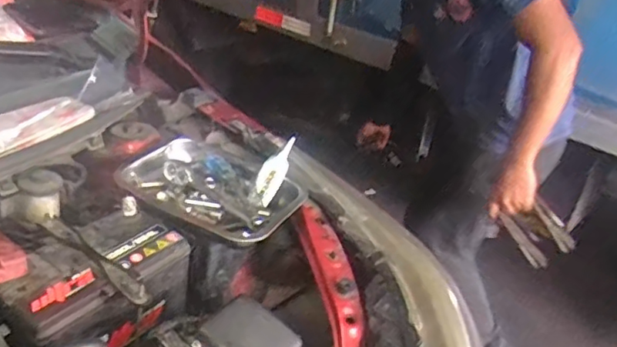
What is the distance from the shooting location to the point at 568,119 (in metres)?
1.73

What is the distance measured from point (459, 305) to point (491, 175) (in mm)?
728

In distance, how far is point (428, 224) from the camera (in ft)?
5.71

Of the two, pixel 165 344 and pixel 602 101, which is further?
pixel 602 101

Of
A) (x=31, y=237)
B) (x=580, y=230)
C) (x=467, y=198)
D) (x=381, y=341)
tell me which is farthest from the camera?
(x=580, y=230)

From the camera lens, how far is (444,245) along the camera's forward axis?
66.97 inches

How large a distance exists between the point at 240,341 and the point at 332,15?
2092 millimetres

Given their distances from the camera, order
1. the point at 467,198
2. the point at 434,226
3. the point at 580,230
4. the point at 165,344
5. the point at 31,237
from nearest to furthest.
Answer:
the point at 165,344 → the point at 31,237 → the point at 467,198 → the point at 434,226 → the point at 580,230

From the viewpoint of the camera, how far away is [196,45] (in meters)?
2.76

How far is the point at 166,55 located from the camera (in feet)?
3.61

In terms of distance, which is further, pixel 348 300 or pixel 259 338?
pixel 348 300

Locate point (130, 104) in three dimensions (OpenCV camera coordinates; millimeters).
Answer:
(-281, -109, 910)

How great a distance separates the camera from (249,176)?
93.5cm

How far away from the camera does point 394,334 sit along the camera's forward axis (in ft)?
2.46

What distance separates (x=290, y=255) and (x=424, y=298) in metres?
0.33

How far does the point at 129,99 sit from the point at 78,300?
0.36m

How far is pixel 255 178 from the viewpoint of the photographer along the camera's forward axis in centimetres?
92.4

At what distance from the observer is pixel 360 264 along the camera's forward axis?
2.782ft

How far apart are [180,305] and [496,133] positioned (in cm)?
98.8

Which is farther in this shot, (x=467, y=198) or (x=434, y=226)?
(x=434, y=226)

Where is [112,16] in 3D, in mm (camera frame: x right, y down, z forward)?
(-384, -307, 1122)

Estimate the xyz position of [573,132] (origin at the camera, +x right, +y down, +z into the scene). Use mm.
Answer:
(788, -122, 1792)

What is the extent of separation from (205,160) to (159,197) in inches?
5.01
